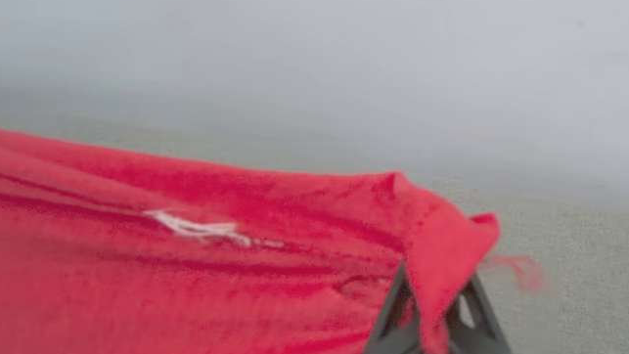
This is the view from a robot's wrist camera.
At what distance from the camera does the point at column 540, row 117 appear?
504 millimetres
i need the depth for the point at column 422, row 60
515 millimetres
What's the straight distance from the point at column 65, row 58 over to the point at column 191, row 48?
187 millimetres
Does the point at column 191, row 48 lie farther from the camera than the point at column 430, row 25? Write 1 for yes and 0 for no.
1
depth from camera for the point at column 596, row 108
472 millimetres
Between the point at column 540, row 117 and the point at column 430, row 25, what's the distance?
156 millimetres
